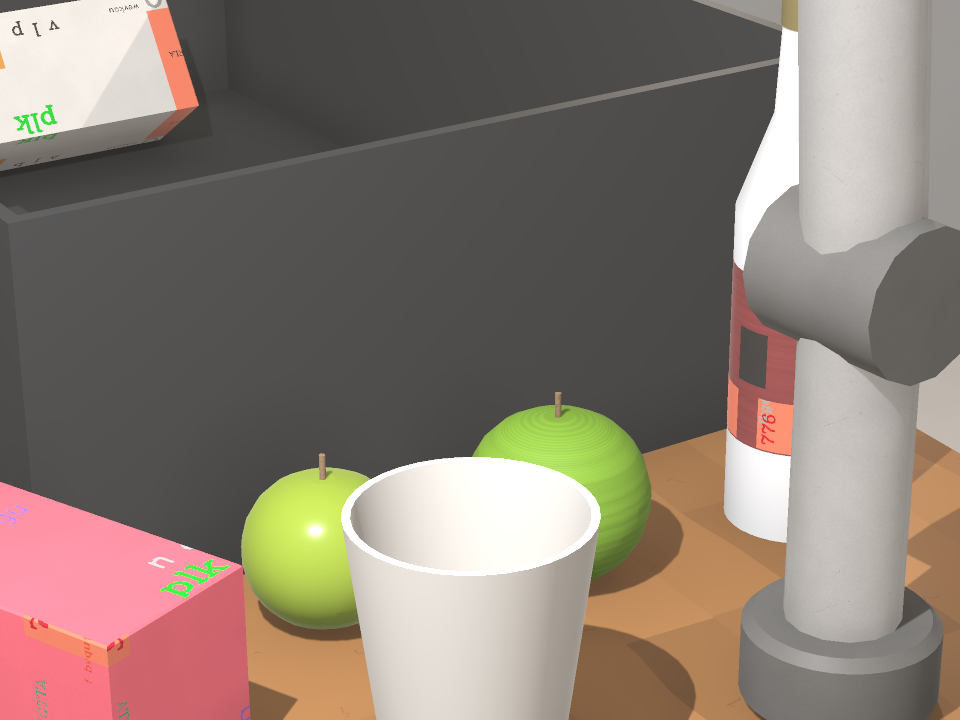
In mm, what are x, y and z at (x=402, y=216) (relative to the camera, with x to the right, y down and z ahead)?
(-31, -57, 963)

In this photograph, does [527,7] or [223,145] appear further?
[223,145]

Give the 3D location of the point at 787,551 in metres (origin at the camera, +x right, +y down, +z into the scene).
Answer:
(0.111, 0.069, 0.867)

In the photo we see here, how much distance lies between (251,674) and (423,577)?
16.2 centimetres

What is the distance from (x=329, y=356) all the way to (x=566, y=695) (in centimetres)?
21.0

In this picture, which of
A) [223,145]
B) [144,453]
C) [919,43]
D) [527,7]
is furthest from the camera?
[223,145]

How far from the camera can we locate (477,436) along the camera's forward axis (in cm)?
102.3

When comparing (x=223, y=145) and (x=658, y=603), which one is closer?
(x=658, y=603)

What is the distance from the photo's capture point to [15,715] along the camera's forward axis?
0.810 m

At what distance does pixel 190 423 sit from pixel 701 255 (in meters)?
0.253

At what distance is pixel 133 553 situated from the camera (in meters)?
0.829

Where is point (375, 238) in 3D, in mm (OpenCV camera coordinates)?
(-42, -48, 959)

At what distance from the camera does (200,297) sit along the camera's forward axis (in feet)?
3.026

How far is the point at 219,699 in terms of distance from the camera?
82.8cm

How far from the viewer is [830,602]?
0.852 m

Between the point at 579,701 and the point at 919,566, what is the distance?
6.93 inches

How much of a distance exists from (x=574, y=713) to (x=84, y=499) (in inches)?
8.12

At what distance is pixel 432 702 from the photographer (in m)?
0.793

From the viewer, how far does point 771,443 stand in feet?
3.234

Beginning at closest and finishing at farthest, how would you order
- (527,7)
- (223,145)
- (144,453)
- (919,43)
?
(919,43) → (144,453) → (527,7) → (223,145)

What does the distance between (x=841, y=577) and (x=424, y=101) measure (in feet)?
1.959

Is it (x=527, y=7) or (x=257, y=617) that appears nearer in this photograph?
(x=257, y=617)

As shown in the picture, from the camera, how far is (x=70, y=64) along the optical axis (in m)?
1.397
